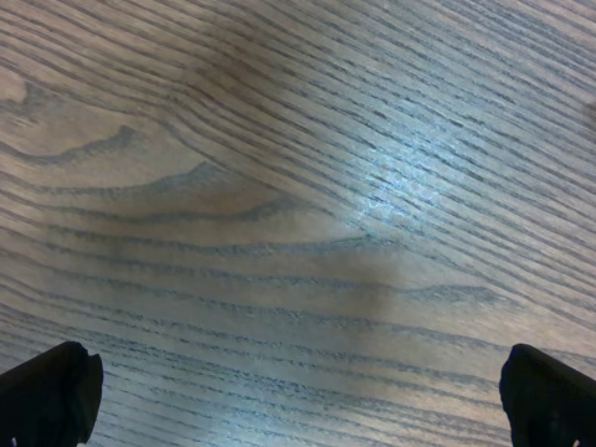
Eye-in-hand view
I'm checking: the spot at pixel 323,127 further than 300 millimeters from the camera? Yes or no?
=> No
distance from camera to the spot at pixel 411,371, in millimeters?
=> The spot at pixel 411,371 sits about 159 millimeters away.
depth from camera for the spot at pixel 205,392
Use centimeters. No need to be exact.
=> Close to 16 centimeters.
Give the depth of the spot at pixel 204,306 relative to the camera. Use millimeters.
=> Estimated at 153 millimeters.
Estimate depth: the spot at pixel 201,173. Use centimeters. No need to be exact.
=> It's about 15 centimeters away.
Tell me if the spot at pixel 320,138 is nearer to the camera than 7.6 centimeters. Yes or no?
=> No
